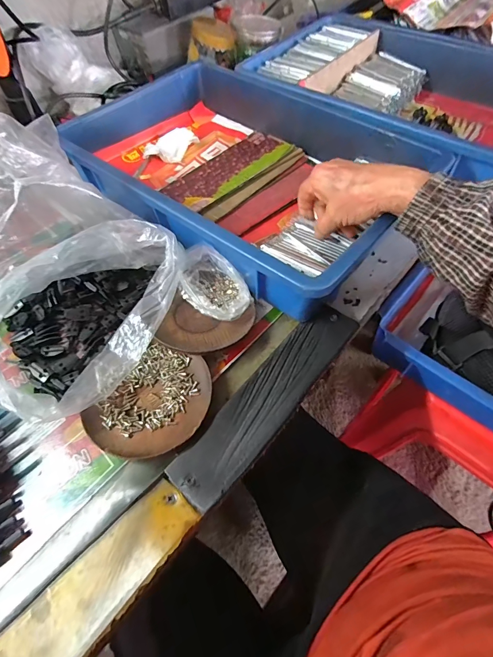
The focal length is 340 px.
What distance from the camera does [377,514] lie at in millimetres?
380

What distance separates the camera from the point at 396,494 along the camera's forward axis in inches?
15.81

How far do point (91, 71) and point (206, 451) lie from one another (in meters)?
0.612

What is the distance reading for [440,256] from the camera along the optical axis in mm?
295

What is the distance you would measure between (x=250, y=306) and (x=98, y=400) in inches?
6.78

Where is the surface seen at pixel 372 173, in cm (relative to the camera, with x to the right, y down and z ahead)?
(11.4, -14.1, 30.8)

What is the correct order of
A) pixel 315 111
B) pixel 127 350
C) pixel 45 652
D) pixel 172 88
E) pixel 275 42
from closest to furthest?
pixel 45 652
pixel 127 350
pixel 315 111
pixel 172 88
pixel 275 42

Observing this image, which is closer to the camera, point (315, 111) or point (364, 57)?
point (315, 111)

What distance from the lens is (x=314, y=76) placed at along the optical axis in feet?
1.702

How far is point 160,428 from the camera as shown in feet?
0.988

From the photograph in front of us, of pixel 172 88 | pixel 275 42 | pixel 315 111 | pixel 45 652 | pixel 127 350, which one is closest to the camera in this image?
pixel 45 652

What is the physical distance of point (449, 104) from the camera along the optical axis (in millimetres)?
605

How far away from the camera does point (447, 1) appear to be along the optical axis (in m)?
0.667

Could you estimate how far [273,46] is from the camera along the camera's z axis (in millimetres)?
585

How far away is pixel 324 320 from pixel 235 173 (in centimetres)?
26.0

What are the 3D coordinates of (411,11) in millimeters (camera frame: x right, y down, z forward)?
(292, -563, 605)

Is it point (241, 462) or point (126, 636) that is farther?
point (126, 636)

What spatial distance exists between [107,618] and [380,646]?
0.204 meters

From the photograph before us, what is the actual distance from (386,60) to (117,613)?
844 millimetres

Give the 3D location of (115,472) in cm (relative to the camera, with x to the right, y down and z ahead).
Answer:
(-11.0, 12.2, 28.8)

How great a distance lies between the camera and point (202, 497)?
271 mm

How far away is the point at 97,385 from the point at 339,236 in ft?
0.998

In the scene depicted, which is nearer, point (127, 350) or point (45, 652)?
point (45, 652)
